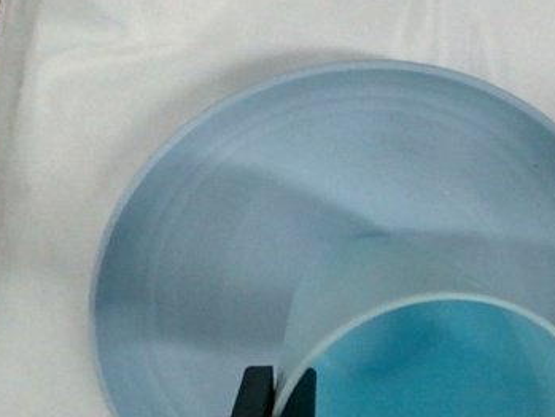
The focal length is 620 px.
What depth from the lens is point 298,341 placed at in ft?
0.524

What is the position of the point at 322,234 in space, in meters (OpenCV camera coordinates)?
(0.017, 0.010, 0.231)

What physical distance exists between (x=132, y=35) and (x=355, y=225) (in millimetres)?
104

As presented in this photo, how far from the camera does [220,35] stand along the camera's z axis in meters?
0.215

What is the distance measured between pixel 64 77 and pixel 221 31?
2.29 inches

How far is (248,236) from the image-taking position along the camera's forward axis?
0.231 m

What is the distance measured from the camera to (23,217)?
23.8 centimetres

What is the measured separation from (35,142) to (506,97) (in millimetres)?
170

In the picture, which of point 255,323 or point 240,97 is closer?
point 240,97

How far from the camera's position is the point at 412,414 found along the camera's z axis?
0.683ft

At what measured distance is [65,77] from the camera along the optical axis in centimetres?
22.1

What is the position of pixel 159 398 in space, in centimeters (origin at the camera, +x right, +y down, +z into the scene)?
(-4.6, 7.4, 24.6)

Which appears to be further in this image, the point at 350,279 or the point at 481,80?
the point at 481,80

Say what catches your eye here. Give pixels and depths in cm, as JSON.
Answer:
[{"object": "blue plate", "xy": [217, 269], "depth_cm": 23.5}]

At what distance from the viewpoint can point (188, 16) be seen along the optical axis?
0.213 m

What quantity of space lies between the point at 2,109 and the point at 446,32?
0.527ft

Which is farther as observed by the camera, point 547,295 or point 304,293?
point 547,295

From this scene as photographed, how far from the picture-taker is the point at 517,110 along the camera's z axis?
8.45 inches
